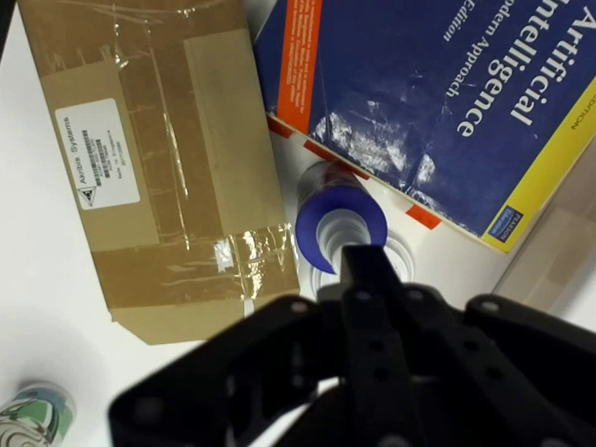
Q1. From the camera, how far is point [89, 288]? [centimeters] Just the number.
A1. 39.6

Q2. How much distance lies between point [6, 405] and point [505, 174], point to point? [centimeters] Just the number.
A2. 44.9

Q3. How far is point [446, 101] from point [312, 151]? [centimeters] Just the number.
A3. 10.3

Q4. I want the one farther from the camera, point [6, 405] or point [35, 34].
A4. point [6, 405]

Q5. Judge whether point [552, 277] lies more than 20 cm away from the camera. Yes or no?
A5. yes

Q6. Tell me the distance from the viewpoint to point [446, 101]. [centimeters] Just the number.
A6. 32.8

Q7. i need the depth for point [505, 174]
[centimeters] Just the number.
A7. 34.1

